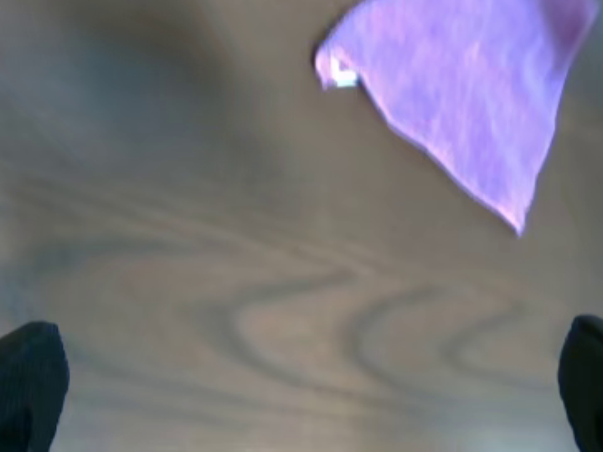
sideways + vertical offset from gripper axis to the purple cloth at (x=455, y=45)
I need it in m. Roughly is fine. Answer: right 0.13 m / down 0.05 m
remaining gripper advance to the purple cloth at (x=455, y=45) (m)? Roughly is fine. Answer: roughly 0.39 m
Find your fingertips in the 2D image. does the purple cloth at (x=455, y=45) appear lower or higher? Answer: higher
